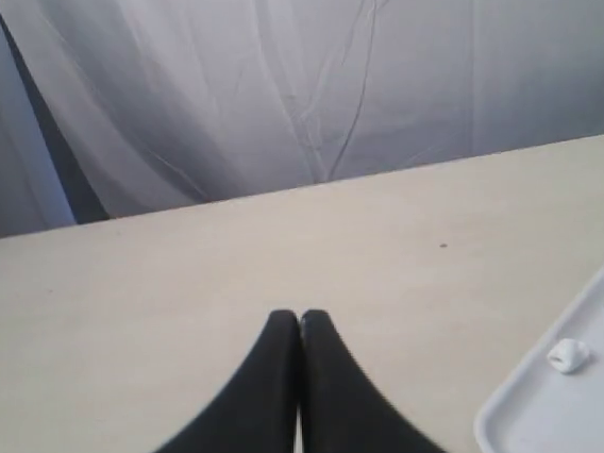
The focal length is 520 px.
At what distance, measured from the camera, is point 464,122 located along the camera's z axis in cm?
84.4

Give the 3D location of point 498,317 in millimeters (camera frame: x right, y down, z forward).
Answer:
(157, 72, 427)

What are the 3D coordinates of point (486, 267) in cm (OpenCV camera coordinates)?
(16.9, 3.7, 48.7)

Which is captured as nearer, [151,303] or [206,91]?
[151,303]

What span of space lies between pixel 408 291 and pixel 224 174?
482mm

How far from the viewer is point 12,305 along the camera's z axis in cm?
54.4

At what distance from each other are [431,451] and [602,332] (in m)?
0.391

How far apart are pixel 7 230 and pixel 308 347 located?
984mm

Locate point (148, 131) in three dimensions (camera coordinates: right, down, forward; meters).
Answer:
(-0.247, -0.153, 0.836)

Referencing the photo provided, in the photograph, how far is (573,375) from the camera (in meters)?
0.366

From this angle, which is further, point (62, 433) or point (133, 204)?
point (133, 204)

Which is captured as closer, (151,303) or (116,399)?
(116,399)

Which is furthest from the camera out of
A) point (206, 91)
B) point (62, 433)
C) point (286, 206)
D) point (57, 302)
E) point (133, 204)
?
point (133, 204)

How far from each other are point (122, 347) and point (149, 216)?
10.46 inches

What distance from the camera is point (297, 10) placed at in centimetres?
74.6

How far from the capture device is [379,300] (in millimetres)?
465

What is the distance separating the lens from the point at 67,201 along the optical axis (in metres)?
0.905

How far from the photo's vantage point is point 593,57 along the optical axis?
803 mm

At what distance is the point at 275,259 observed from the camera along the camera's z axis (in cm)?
55.1

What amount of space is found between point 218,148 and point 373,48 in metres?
0.289

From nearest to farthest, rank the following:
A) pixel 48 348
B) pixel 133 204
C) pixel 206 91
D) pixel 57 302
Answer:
1. pixel 48 348
2. pixel 57 302
3. pixel 206 91
4. pixel 133 204

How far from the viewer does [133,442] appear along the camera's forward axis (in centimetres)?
36.7

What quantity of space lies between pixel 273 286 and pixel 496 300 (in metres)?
0.200
